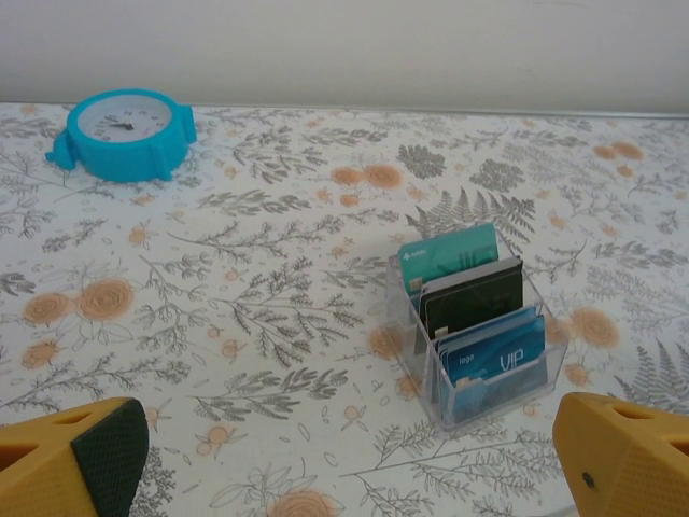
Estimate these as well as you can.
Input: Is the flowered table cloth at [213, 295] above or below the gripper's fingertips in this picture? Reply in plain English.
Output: In the picture, the flowered table cloth at [213, 295] is above the gripper's fingertips.
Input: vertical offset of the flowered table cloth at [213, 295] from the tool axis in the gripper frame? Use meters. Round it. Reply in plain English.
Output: The up/down move of the end effector in its own frame that lines it up with the flowered table cloth at [213, 295] is 0.10 m down.
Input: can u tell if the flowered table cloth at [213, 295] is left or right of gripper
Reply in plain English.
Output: From the hand's current position, the flowered table cloth at [213, 295] is to the left.
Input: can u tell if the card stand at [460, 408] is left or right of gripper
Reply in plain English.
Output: From the hand's current position, the card stand at [460, 408] is to the right.
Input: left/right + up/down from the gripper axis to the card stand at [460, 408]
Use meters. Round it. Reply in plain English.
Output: To line the gripper up with the card stand at [460, 408] in its own frame, it should move 0.08 m right and 0.14 m down.
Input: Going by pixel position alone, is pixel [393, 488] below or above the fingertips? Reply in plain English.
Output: In the 2D image, pixel [393, 488] is below the fingertips.
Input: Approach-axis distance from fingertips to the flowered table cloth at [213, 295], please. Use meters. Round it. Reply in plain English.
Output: Along where the gripper points, the separation between its tips and the flowered table cloth at [213, 295] is 0.23 m.
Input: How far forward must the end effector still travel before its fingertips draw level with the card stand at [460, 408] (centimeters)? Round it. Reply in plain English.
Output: The axial distance from the jaws to the card stand at [460, 408] is 14 cm.
